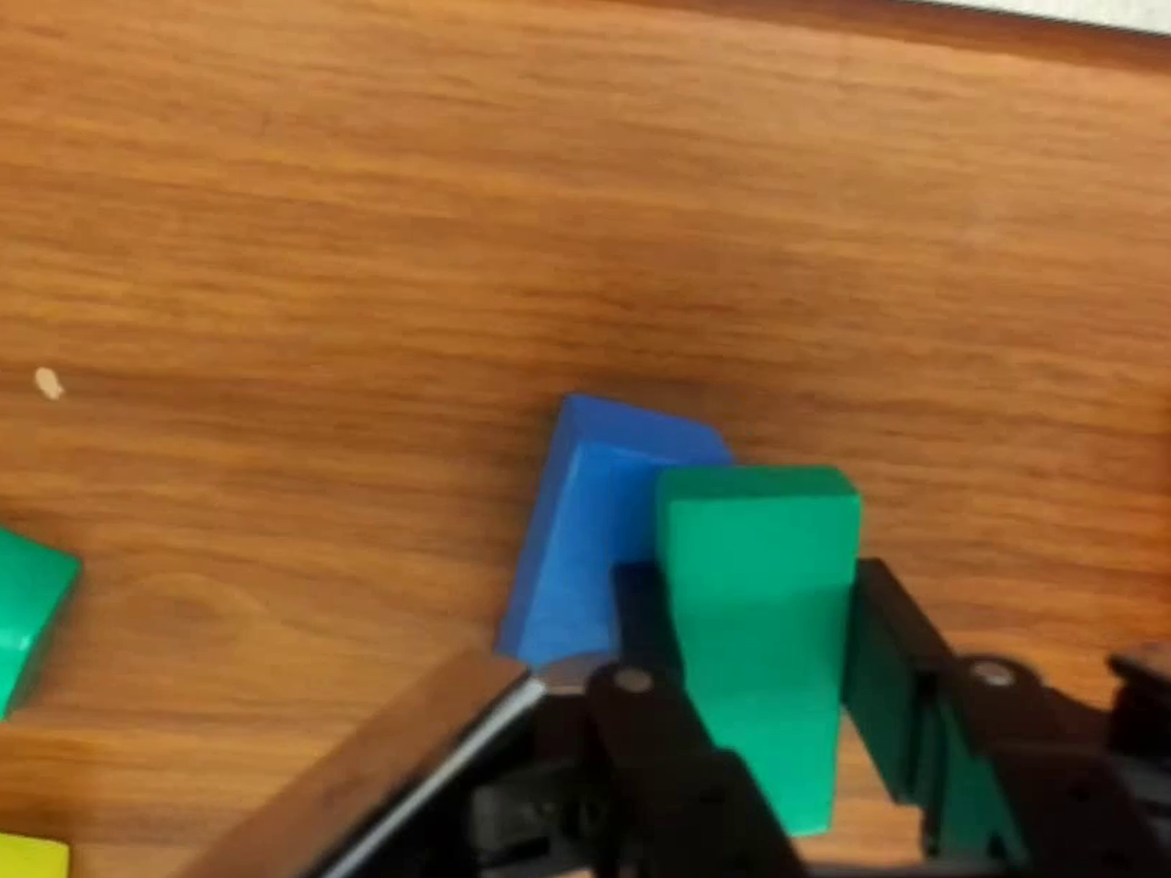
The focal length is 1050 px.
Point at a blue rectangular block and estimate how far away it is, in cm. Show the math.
Pixel: (586, 539)
Edge pixels: (586, 654), (652, 411)
Size in the image = sqrt((652 - 586)^2 + (654 - 411)^2) = 252 px
Actual size ≈ 4.5 cm
Depth = focal length * actual size / size in the image = 1050 * 4.5 / 252 = 18.8 cm
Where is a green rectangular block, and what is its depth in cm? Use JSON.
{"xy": [759, 646], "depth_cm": 16.7}
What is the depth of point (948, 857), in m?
0.13
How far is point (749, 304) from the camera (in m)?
0.20
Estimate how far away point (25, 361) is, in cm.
19.3
